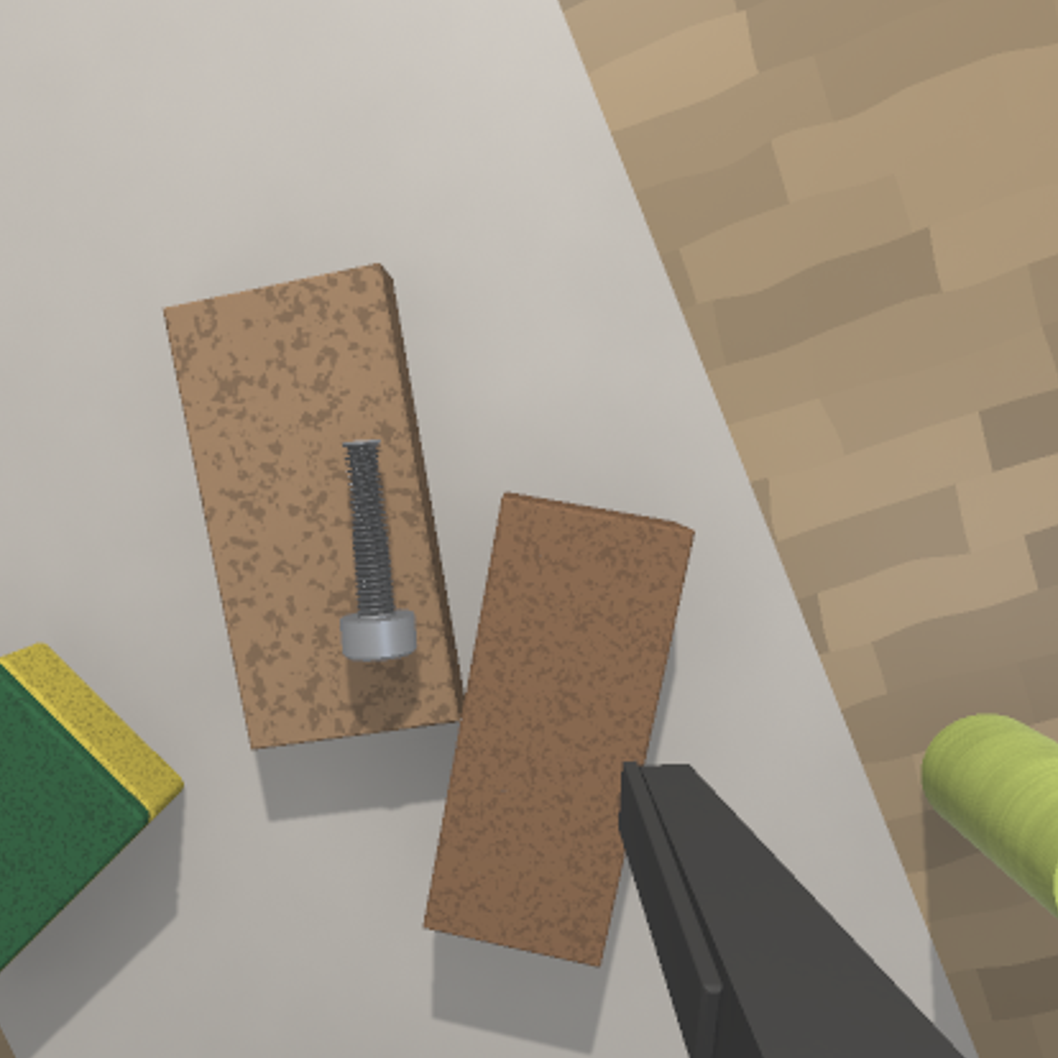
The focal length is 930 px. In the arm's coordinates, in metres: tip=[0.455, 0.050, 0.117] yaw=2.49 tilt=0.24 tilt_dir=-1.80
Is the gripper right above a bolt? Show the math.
Bolt: at (376, 614)
Going straight down, the gripper lands at: (397, 651)
Gap right in the image ≈ -0.006 m
Gap up in the image ≈ 0.008 m
Image right, in the arm's axes = (cos(yaw), sin(yaw)) = (cos(2.49), sin(2.49)) = (-0.795, 0.606)
Image up, in the arm's axes = (-sin(yaw), cos(yaw)) = (-0.606, -0.795)
Move = gap right · image right + gap up · image up = -0.006 · (-0.795, 0.606) + 0.008 · (-0.606, -0.795) = (0.000, -0.010) m
Goal = tip + move = (0.455, 0.050) + (0.000, -0.010) = (0.455, 0.040) m
Length of the move = √(0.000² + (-0.010)²) = 0.010 m
Lined up (within 0.02 m)? 0.010 < 0.02, so yes
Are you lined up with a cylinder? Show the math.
Cylinder: at (1041, 821)
Going straight down, the gripper lands at: (397, 651)
Gap right in the image ≈ 0.141 m
Gap up in the image ≈ -0.033 m
Image right, in the arm's axes = (cos(yaw), sin(yaw)) = (cos(2.49), sin(2.49)) = (-0.795, 0.606)
Image up, in the arm's axes = (-sin(yaw), cos(yaw)) = (-0.606, -0.795)
Move = gap right · image right + gap up · image up = 0.141 · (-0.795, 0.606) + (-0.033) · (-0.606, -0.795) = (-0.092, 0.112) m
Goal = tip + move = (0.455, 0.050) + (-0.092, 0.112) = (0.363, 0.162) m
Length of the move = √((-0.092)² + 0.112²) = 0.145 m
Lined up (within 0.02 m)? 0.145 ≥ 0.02, so no
